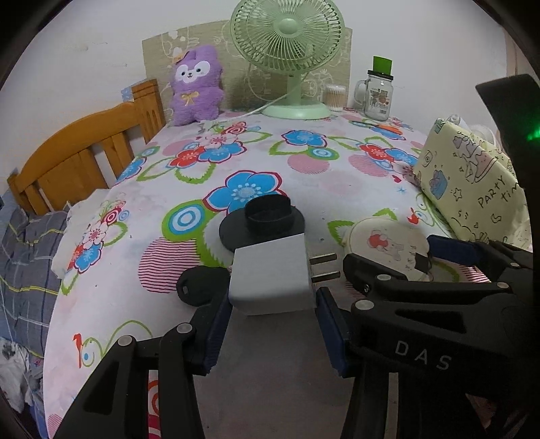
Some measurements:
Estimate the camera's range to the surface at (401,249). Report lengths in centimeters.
14.4 centimeters.
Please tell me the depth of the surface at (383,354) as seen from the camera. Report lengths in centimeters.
5.3 centimeters.
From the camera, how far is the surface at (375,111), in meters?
0.430 meters.
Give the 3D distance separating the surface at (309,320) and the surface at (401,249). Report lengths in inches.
3.7 inches.
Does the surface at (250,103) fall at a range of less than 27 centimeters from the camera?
No.
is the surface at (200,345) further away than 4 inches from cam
No.
